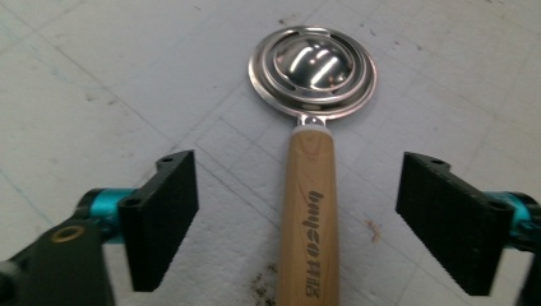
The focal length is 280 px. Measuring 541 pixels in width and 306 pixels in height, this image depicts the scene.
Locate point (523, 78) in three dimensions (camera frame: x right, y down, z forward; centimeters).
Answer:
(15.4, -4.5, 16.7)

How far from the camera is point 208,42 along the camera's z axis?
17.4 cm

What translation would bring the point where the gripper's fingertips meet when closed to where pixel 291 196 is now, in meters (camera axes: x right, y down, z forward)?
(-0.001, 0.011, 0.004)

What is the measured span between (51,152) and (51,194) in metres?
0.024

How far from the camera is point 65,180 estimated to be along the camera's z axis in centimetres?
13.8

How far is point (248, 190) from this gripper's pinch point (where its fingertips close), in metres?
0.034

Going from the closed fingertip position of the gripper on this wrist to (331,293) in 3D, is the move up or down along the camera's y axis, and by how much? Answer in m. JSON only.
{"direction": "down", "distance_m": 0.043}

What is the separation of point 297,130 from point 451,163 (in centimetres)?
8.4

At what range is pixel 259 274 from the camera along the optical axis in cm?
12.3

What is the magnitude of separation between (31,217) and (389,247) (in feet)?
0.557

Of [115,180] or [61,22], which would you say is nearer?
[115,180]

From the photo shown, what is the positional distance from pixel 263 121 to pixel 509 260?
132mm

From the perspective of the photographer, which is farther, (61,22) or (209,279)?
(61,22)

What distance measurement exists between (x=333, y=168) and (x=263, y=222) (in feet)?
0.136

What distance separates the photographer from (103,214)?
0.243 ft

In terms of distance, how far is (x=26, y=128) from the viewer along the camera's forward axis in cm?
14.9

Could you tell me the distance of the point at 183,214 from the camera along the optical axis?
9.0cm

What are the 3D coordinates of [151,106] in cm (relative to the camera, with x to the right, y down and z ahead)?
(-6.7, -2.6, 15.6)

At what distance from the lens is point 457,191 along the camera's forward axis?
7.1 centimetres

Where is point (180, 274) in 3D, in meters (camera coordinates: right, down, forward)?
(-0.040, 0.054, 0.122)

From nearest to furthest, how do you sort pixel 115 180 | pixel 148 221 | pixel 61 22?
pixel 148 221 → pixel 115 180 → pixel 61 22

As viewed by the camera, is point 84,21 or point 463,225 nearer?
point 463,225

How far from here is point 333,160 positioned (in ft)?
0.423

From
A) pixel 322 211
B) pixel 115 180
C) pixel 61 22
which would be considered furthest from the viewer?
pixel 61 22

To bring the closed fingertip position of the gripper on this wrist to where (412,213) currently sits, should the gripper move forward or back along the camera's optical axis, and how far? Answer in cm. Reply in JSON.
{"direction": "back", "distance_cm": 2.2}

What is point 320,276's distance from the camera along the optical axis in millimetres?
100

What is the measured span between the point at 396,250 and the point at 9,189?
0.189 meters
